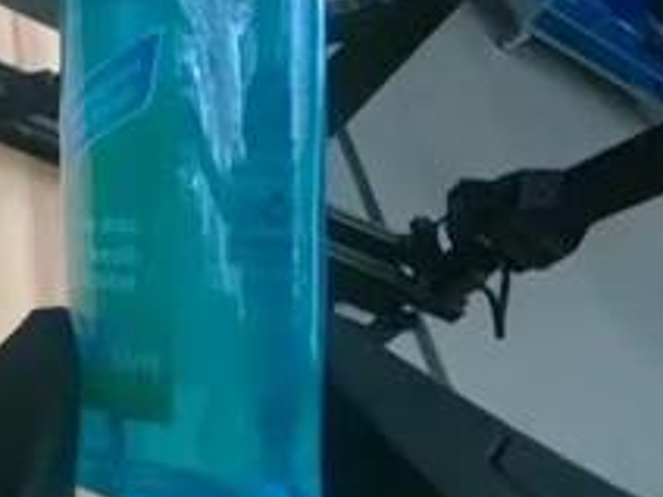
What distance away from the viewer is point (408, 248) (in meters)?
0.992

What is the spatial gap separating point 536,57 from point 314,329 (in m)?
5.409

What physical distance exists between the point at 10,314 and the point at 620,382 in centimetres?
303.9

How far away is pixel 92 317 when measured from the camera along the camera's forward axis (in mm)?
95

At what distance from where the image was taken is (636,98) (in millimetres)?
5724

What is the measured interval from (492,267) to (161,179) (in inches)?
34.99

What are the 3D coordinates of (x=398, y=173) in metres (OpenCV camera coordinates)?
(0.196, -0.241, 3.326)

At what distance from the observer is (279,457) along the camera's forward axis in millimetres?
93

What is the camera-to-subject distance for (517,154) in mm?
4173

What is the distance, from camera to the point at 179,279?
91mm

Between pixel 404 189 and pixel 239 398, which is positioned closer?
pixel 239 398

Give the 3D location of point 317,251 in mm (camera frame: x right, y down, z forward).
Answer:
(-2, 0, 97)

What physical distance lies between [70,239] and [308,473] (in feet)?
0.102

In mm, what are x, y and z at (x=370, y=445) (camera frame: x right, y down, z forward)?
(2, 14, 78)

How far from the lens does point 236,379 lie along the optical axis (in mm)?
92

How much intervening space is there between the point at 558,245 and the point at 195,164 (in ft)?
2.830

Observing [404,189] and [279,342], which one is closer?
[279,342]

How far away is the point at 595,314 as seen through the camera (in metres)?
3.689

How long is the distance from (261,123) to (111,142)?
0.046 feet

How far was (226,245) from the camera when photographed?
91mm

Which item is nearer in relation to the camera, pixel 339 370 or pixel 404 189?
pixel 339 370
